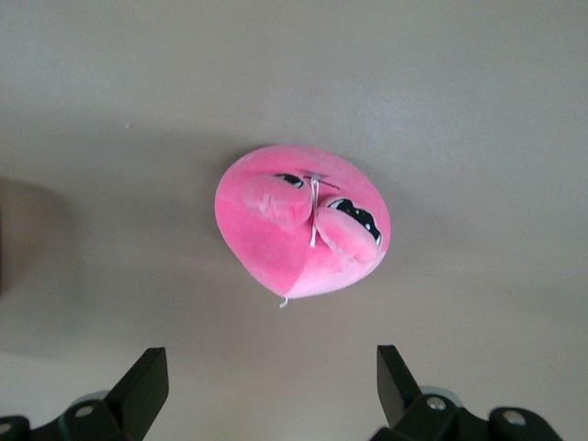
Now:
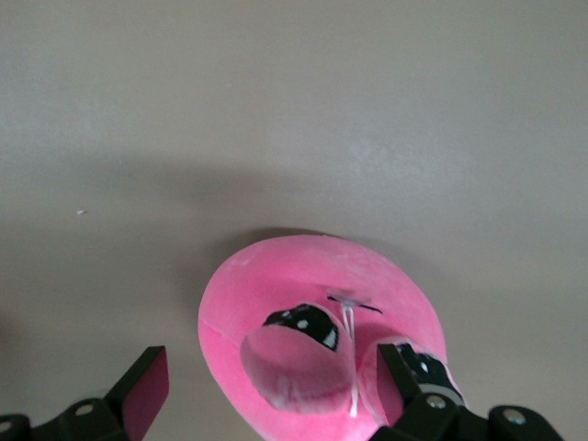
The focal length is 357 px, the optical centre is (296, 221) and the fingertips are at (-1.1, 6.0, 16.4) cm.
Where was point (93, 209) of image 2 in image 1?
[137, 123]
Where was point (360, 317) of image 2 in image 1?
[323, 188]
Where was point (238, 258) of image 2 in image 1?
[245, 156]
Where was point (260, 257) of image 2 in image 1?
[260, 154]
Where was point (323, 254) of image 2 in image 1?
[304, 153]
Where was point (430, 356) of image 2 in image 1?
[365, 210]
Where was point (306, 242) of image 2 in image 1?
[294, 147]
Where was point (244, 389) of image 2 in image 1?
[244, 232]
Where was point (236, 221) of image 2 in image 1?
[245, 138]
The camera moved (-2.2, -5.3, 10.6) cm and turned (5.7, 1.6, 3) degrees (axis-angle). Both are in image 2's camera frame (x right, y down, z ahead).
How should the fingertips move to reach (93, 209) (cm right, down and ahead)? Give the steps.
Same point in image 1: (137, 123)
Lens distortion: small
With the camera's turn undone = (137, 123) rotated by (-5.7, -1.6, -3) degrees = (124, 168)
Disparity in y = 168 - 209 = -41 px
Pixels from centre = 168 - 221 = -53 px
Depth = (focal length * move down - pixels from centre * move ahead) / disparity = (357 * (-5.3) - (-53) * 10.6) / (-41) = (-1892.1 - (-561.8)) / (-41) = -1330.3 / (-41) = 32.4 cm
Right of the camera ~ -18.6 cm
Down from the camera ~ -1.2 cm
Offset = (right, down, depth) - fingertips = (-18.6, -1.2, 32.4) - (-1.1, 6.0, 16.4) = (-17.5, -7.2, 16.0) cm
Would closing now pinch that exact spot? no
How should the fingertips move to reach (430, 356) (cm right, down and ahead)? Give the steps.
Same point in image 1: (365, 210)
Lens distortion: small
With the camera's turn undone = (365, 210) rotated by (-5.7, -1.6, -3) degrees = (355, 242)
Disparity in y = 242 - 356 = -114 px
Pixels from centre = 242 - 221 = 21 px
Depth = (focal length * move down - pixels from centre * move ahead) / disparity = (357 * (-5.3) - 21 * 10.6) / (-114) = (-1892.1 - 222.6) / (-114) = -2114.7 / (-114) = 18.5 cm
Right of the camera = (x - centre x) * depth / focal length = (430 - 296) * 18.5 / 357 = 6.9 cm
Down from the camera = (y - centre y) * depth / focal length = (356 - 221) * 18.5 / 357 = 7.0 cm
Offset = (right, down, depth) - fingertips = (6.9, 7.0, 18.5) - (-1.1, 6.0, 16.4) = (8.0, 1.0, 2.1) cm
Would closing now pinch that exact spot? no
